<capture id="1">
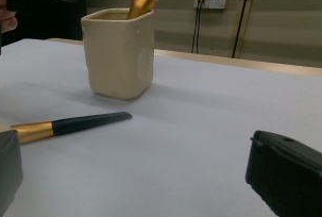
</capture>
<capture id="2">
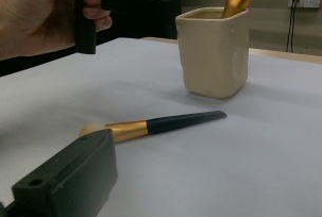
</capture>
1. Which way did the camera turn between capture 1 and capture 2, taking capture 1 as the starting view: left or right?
left
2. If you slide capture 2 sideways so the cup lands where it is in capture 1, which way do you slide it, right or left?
left
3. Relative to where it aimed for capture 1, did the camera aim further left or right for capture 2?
left
